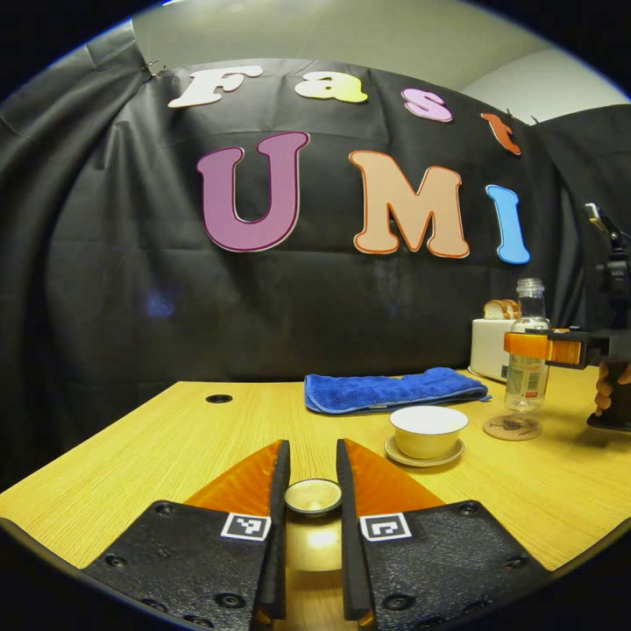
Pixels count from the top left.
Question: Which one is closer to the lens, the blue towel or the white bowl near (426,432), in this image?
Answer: the white bowl

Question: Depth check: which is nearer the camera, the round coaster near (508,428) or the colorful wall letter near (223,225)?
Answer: the round coaster

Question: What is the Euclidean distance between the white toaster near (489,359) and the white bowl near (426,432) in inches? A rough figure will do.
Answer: approx. 18 inches

